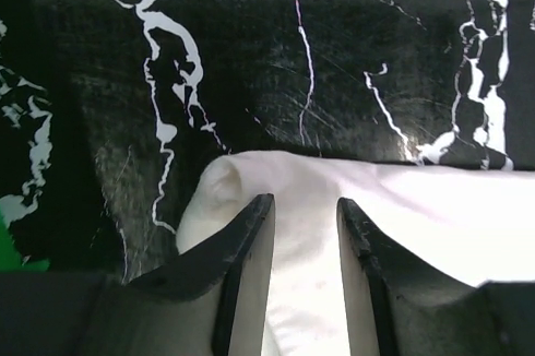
The cloth near column 485, row 227 sideways from the fingers: how far? 83 mm right
32 mm forward along the gripper axis — would that still leave it short of the cloth near column 485, row 227? Yes or no? no
